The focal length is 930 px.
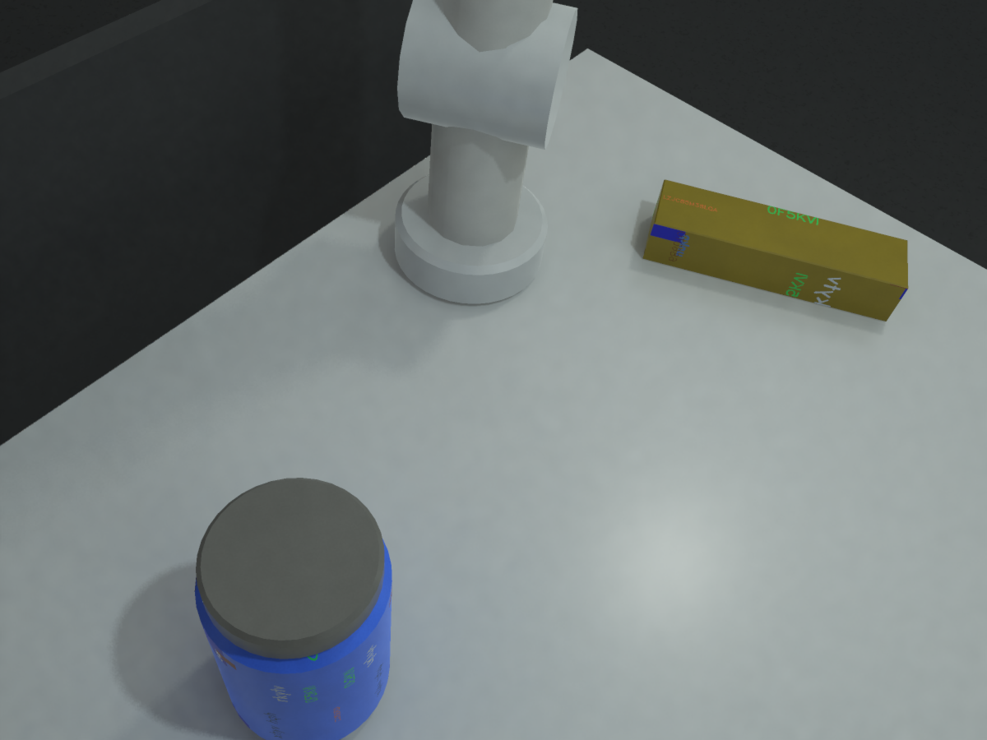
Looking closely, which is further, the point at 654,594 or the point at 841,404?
the point at 841,404

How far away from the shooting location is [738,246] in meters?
0.61

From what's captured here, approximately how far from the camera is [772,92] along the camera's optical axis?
2091mm

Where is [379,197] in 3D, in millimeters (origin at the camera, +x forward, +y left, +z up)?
(655, 80, 121)

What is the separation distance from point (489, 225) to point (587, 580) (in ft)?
0.73

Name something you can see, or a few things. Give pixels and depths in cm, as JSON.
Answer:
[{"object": "jar", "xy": [298, 608], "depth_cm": 34.1}]

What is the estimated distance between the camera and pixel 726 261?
2.051ft

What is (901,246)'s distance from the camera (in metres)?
0.62

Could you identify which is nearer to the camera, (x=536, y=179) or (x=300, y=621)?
(x=300, y=621)

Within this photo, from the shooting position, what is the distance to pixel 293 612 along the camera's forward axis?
0.34 meters

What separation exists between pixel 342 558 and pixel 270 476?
17.2cm

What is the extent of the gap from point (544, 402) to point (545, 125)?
0.16 metres

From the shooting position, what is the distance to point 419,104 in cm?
50.2

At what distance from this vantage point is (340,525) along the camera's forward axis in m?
0.36

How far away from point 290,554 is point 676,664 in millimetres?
220

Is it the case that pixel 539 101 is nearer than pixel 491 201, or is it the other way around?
pixel 539 101

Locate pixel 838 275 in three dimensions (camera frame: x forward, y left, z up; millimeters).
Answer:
(609, -225, 61)

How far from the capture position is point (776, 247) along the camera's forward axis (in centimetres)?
61.3
